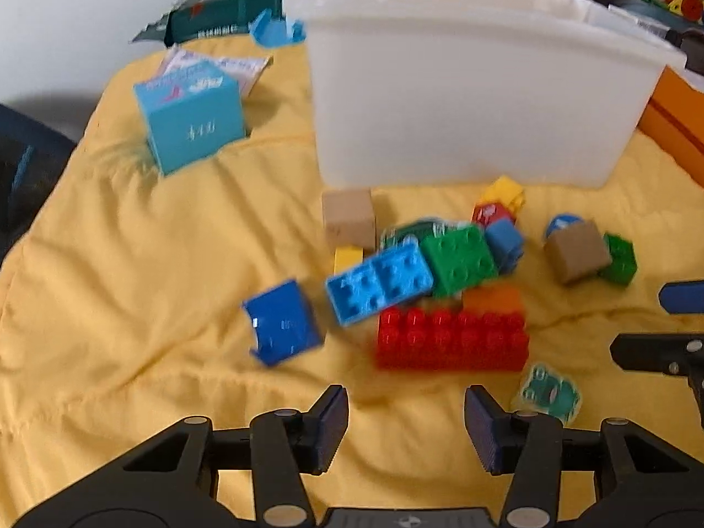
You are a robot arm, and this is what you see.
the wooden cube seen at (x=349, y=214) width estimate: 2.9cm
measured distance the wooden cube seen at (x=349, y=214) to the yellow cloth seen at (x=116, y=329): 14.8cm
